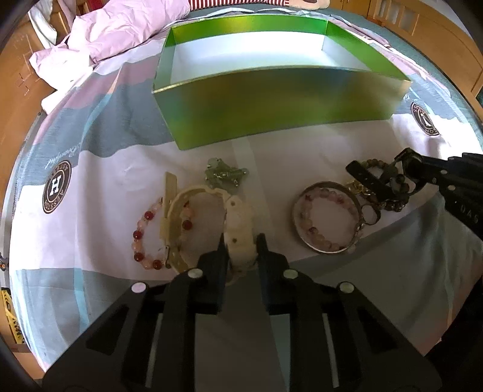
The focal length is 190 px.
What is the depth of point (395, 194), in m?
0.118
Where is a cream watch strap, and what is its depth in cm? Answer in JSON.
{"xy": [238, 226], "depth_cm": 10.1}
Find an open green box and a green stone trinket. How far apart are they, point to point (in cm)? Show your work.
Open green box: pixel (271, 105), depth ~ 13.9 cm
Green stone trinket: pixel (225, 175), depth ~ 14.0 cm
Difference across the image ~ 6.9 cm
Depth difference = 14.0 - 13.9 = 0.1 cm
Total distance = sqrt(difference across the image**2 + depth difference**2) = sqrt(6.9**2 + 0.1**2) = 6.9 cm
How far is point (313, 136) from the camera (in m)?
0.167
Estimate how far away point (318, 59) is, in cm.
23.9
